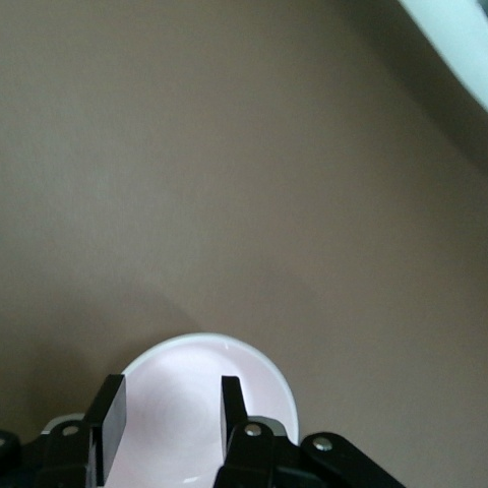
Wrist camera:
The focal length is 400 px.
Q1. Give the sideways, vertical and forward/back distances from the fingertips to the white bowl at (170,446). [centimeters]
A1. Left 0.7 centimeters; down 6.7 centimeters; forward 7.2 centimeters.

